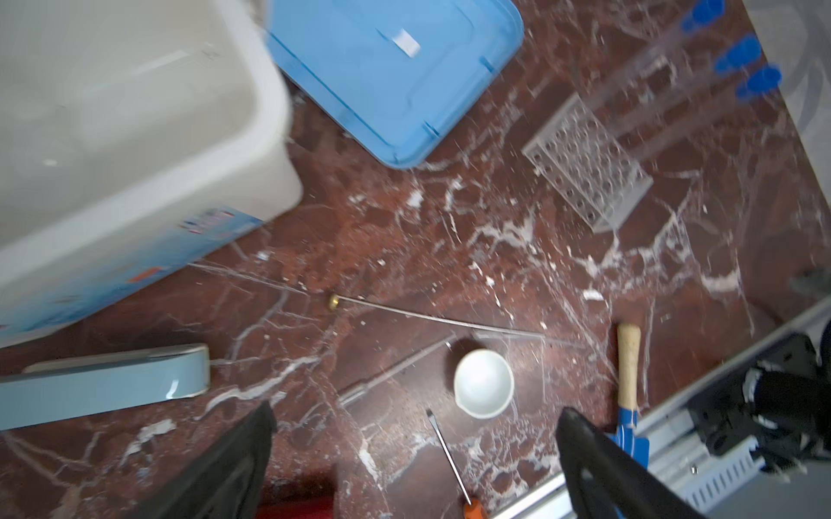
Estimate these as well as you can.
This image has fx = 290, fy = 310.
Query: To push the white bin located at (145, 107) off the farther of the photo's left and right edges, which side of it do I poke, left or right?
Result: Left.
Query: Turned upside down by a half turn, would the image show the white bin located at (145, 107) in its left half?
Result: No.
